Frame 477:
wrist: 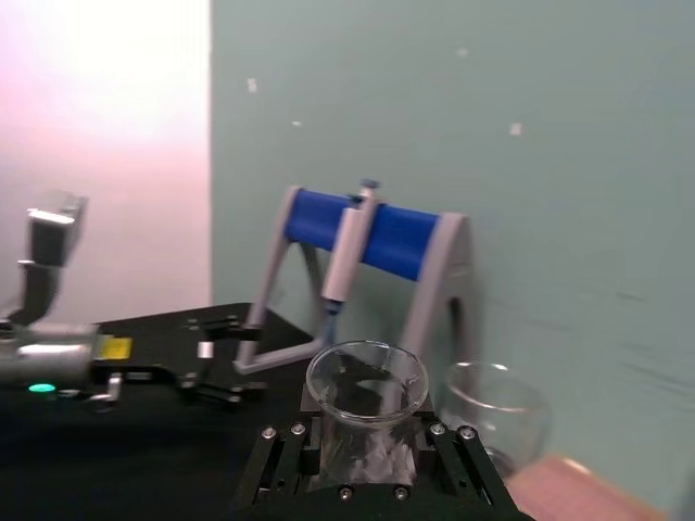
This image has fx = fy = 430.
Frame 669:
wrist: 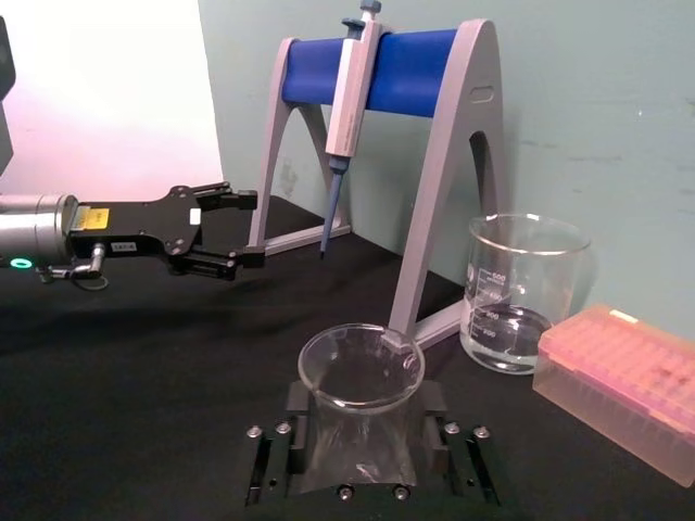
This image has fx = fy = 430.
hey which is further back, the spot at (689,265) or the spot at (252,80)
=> The spot at (252,80)
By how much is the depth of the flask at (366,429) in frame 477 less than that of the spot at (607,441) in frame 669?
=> 6.3 inches
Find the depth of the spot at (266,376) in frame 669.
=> 14.4 inches
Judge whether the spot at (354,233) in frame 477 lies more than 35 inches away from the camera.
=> No
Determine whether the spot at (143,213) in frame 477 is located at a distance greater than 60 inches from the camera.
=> No
